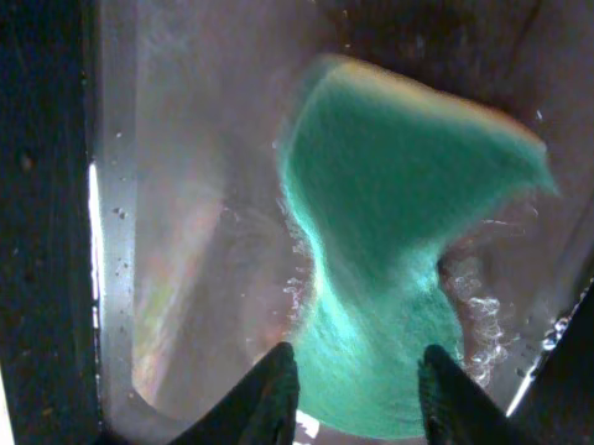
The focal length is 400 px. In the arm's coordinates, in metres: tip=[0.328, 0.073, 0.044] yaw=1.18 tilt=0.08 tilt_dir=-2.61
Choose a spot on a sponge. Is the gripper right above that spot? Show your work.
Sponge: at (402, 160)
Spot straight below the gripper: (360, 307)
Gap right in the image ~ 0.010 m
Gap up in the image ~ 0.044 m
Image right, in the arm's axes = (cos(yaw), sin(yaw)) = (cos(1.18), sin(1.18)) = (0.381, 0.925)
Image up, in the arm's axes = (-sin(yaw), cos(yaw)) = (-0.925, 0.381)
Move = gap right * image right + gap up * image up = 0.010 * (0.381, 0.925) + 0.044 * (-0.925, 0.381) = (-0.037, 0.026) m
New position = tip + move = (0.328, 0.073) + (-0.037, 0.026) = (0.291, 0.099) m
Distance to move = sqrt((-0.037)**2 + 0.026**2) = 0.045 m
Lined up (within 0.02 m)? 0.045 >= 0.02, so no
